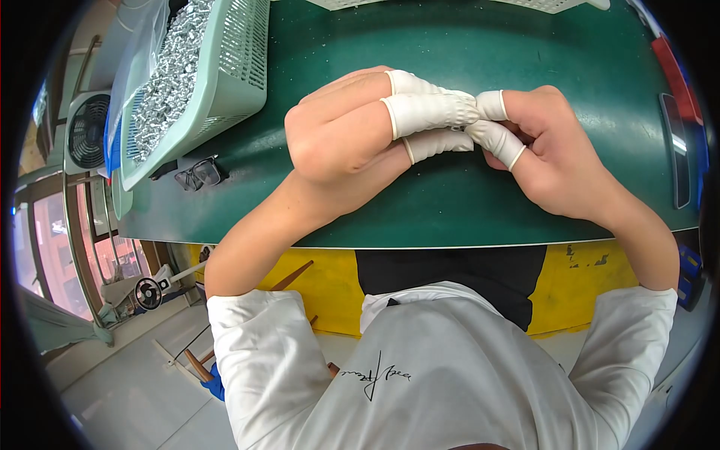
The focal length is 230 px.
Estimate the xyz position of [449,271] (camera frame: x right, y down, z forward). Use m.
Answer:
(0.170, 0.096, 0.453)

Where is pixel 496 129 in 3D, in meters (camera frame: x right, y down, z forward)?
(0.082, -0.061, 0.122)

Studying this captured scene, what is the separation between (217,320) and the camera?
234mm

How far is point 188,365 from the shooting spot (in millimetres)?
857

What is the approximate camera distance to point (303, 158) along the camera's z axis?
0.10 meters

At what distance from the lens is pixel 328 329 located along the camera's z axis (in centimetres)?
152.0

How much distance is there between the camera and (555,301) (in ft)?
3.02

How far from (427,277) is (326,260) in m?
0.87

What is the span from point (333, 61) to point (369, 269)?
418mm

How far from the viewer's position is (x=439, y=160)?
0.617 ft

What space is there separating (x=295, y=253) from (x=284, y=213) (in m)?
1.20

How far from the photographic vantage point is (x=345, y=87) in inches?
3.74

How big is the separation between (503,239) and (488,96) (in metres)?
0.14

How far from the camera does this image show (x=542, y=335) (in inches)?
38.16

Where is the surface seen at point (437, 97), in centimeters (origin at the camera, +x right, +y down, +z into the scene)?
(3.2, -5.8, 9.0)

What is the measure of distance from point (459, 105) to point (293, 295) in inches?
12.57

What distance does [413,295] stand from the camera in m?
0.46
